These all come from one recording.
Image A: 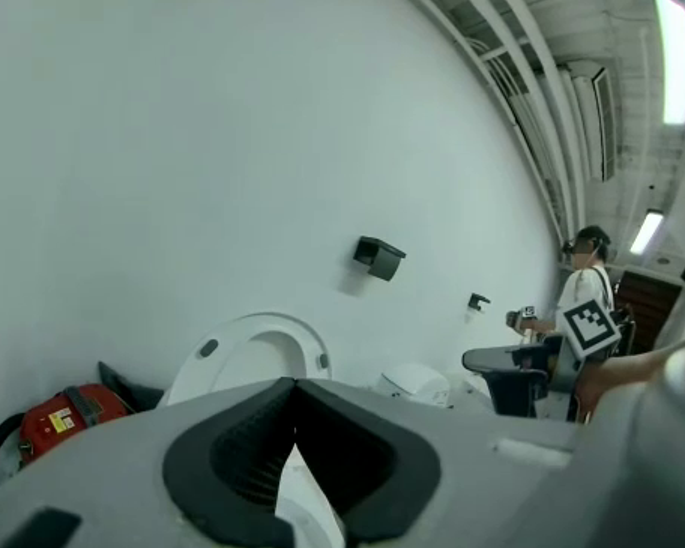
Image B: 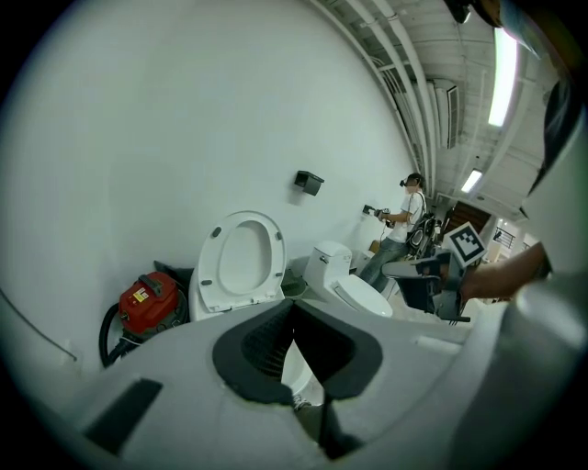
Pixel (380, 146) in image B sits 141.3 centimeters from the camera.
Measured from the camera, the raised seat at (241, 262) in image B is 54.7 centimeters away.
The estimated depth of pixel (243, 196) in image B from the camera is 79.1 centimeters.
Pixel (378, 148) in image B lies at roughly 139.8 centimeters from the camera.
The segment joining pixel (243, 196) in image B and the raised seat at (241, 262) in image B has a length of 42.4 centimeters.
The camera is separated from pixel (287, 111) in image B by 70.1 centimeters.
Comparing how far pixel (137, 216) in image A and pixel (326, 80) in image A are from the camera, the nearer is pixel (137, 216) in image A.
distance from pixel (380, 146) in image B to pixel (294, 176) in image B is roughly 137.8 centimeters
